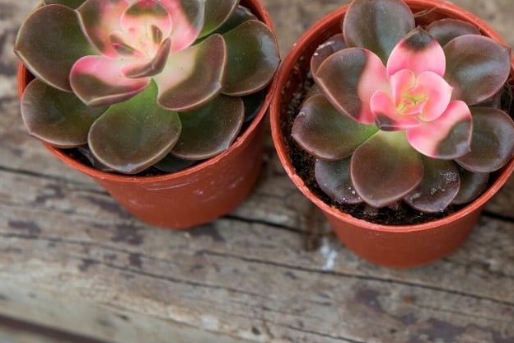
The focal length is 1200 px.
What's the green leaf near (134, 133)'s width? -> approximately 1.2 inches
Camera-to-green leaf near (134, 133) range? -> approximately 15.3 inches
